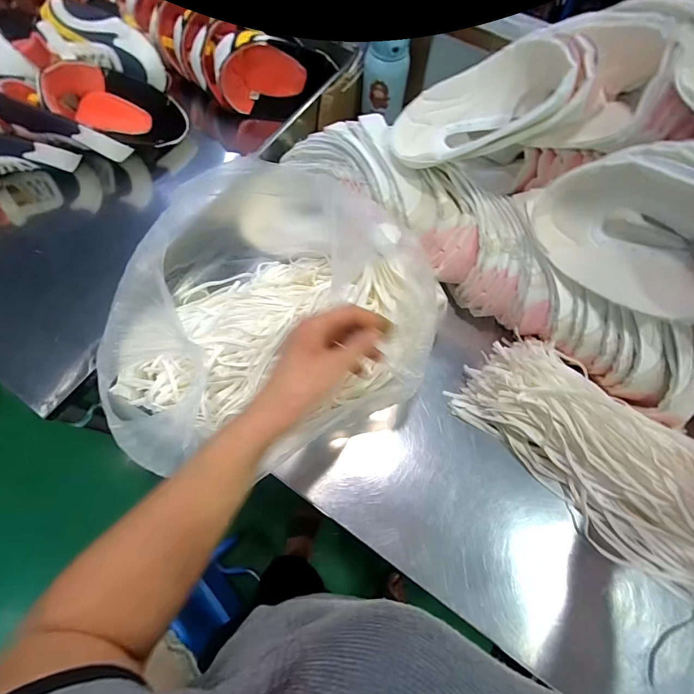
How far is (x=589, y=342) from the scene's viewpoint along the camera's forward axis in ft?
1.551

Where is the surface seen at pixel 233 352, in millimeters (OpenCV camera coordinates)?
(-151, 8, 501)

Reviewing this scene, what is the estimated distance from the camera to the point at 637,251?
0.436 m

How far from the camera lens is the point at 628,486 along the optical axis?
458mm

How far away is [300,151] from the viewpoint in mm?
585

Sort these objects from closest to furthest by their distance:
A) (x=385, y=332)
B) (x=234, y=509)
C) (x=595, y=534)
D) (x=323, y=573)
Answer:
(x=234, y=509), (x=385, y=332), (x=595, y=534), (x=323, y=573)

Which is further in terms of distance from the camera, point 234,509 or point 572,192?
point 572,192

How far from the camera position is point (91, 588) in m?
0.243

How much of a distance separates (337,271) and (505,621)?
47.2 cm

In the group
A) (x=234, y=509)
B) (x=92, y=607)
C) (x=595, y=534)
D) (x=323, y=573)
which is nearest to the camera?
(x=92, y=607)

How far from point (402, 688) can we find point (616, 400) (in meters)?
0.460

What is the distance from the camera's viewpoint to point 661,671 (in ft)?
1.442

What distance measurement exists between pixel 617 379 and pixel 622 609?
27.8 centimetres

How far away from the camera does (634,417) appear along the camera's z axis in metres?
0.468

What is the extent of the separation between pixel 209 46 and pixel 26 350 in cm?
62.3

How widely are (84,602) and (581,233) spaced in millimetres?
585

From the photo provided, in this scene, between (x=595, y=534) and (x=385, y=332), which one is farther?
(x=595, y=534)

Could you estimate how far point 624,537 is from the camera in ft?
1.572

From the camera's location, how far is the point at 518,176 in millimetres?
586

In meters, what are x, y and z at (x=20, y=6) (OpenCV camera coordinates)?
(-0.829, -0.865, 0.958)

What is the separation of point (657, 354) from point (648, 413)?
0.261 feet

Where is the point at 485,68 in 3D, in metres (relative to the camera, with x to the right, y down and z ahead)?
(0.185, -0.373, 0.506)
